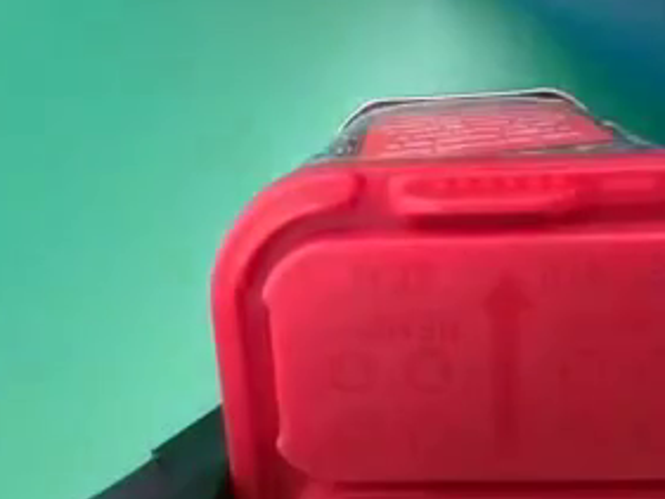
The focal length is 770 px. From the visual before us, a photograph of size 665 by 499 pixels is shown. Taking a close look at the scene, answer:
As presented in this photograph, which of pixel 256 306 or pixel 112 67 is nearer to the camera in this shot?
pixel 256 306

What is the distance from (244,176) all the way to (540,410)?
0.574 ft

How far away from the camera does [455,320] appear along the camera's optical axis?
0.198ft

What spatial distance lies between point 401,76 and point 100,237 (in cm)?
10.2

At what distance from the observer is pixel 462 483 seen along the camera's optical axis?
0.213 ft

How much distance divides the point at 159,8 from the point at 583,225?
19.6 cm

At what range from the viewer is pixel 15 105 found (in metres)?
0.239

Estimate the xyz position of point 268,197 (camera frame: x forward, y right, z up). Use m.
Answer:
(0.063, -0.005, 0.004)

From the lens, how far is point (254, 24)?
22.5 centimetres

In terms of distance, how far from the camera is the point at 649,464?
0.200ft

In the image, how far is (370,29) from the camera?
219 mm

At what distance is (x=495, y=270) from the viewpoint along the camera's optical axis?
59mm

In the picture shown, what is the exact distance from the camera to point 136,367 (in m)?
0.237

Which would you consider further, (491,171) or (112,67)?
(112,67)

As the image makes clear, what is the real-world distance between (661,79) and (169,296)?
154 mm

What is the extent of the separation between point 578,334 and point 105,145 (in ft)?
0.654

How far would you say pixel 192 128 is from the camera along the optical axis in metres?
0.230

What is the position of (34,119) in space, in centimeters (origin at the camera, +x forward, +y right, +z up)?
(23.9, -8.9, 3.9)

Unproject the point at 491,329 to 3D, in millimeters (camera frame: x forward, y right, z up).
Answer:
(60, 13, -6)
